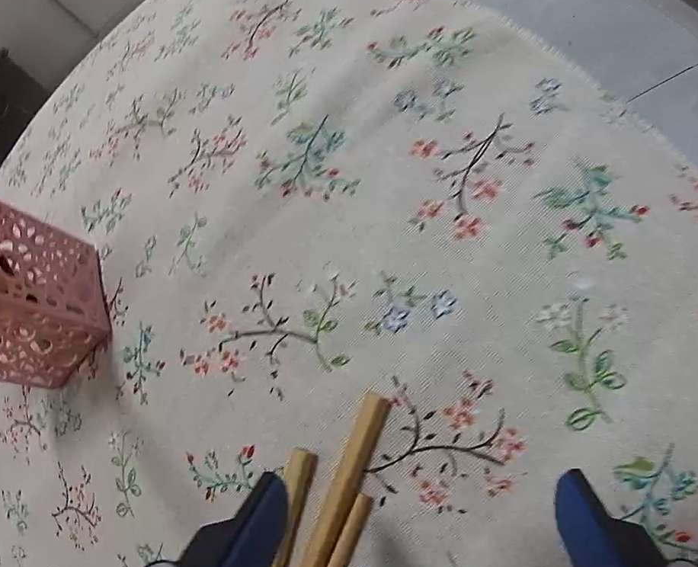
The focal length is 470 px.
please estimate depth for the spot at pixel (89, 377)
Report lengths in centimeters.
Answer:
24.3cm
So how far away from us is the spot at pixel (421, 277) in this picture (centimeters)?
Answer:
17.6cm
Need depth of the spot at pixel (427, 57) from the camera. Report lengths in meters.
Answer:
0.210m
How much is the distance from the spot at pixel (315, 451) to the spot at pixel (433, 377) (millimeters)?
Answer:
53mm
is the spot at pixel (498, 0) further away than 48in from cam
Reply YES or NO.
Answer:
NO
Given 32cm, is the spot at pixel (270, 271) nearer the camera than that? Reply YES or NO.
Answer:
YES
